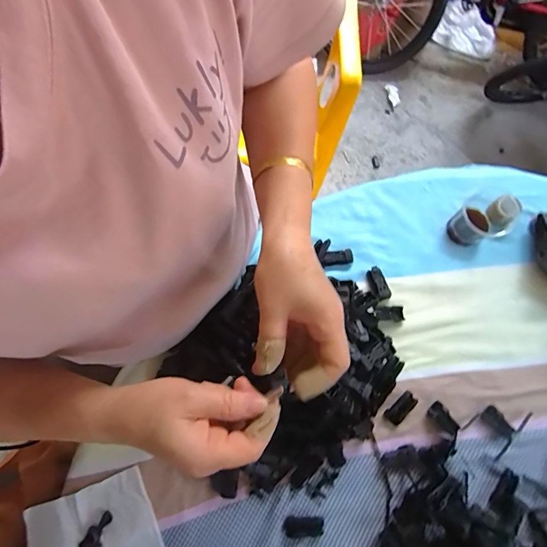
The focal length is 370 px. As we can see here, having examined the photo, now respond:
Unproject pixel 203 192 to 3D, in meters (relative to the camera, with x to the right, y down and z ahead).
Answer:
(-0.044, -0.051, 0.234)

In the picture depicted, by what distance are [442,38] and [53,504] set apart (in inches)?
83.81

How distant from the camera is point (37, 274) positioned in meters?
0.194

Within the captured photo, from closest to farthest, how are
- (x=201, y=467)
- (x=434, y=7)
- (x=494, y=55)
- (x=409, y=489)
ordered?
(x=201, y=467)
(x=409, y=489)
(x=434, y=7)
(x=494, y=55)

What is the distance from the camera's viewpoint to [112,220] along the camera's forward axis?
207 millimetres

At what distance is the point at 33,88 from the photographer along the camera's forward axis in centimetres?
15.4

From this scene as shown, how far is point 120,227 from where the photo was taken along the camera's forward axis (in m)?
0.210

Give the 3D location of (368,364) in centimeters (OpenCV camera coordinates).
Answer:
(11.6, 11.2, 45.3)

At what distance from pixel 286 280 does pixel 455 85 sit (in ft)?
5.939

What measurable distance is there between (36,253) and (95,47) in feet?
0.338

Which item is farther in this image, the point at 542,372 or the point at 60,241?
the point at 542,372

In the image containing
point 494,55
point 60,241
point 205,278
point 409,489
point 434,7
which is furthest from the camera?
point 494,55

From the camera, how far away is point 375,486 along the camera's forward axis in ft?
1.560

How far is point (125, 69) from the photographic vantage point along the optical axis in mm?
168

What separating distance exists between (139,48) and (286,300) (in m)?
0.170

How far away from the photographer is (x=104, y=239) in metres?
0.209

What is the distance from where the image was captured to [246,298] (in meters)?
0.471

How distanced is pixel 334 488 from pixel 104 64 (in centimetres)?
50.3

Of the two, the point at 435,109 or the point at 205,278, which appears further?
the point at 435,109

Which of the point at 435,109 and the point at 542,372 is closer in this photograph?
the point at 542,372

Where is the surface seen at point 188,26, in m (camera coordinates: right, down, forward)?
(-0.042, -0.120, 0.180)

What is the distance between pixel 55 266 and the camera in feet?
0.651

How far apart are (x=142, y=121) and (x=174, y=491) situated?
0.452 m
